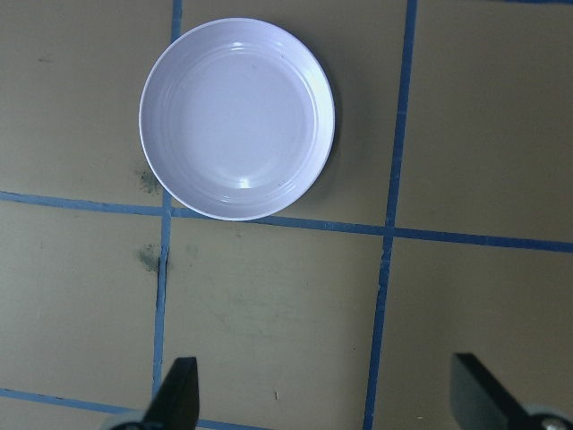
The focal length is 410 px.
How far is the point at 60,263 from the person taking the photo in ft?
1.542

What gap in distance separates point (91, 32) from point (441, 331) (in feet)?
1.600

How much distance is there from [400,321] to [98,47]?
0.434 m

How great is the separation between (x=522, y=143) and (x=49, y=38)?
50.7 centimetres

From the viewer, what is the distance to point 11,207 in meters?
0.471

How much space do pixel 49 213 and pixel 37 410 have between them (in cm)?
23.9

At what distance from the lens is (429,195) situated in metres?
0.420

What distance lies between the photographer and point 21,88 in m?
0.457

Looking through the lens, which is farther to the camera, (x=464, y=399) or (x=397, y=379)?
(x=397, y=379)

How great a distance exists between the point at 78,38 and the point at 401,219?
396 millimetres

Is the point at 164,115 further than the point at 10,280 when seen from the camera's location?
No

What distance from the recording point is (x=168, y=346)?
0.465 meters

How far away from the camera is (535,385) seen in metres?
0.424

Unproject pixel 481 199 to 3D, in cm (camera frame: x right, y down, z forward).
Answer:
(19.0, -1.3, 41.5)

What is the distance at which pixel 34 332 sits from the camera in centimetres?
48.1

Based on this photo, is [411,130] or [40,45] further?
[40,45]

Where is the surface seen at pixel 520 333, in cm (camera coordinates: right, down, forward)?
(23.4, 12.4, 42.2)

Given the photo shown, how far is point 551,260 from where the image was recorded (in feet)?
1.353

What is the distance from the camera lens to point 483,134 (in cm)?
40.9

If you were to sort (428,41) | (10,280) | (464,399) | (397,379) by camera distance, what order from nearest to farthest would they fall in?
(464,399) < (428,41) < (397,379) < (10,280)

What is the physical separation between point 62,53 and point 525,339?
0.576 m

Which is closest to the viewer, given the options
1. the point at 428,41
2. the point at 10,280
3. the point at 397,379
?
the point at 428,41

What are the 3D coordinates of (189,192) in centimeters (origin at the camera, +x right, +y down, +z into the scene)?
(-10.6, -2.1, 43.1)
